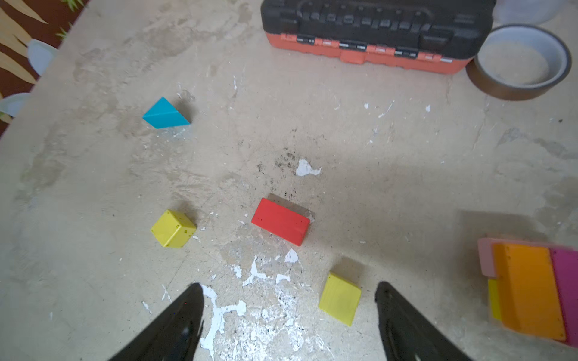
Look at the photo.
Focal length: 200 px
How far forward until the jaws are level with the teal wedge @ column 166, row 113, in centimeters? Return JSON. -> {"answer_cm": 22.8}
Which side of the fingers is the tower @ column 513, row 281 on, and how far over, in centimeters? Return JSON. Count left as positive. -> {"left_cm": -17.2}
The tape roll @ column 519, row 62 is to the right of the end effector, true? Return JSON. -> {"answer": true}
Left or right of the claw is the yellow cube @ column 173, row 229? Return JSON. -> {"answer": "left"}
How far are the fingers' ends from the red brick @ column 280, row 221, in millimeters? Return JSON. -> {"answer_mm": 128}
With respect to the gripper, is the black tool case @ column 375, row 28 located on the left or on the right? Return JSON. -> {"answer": "right"}
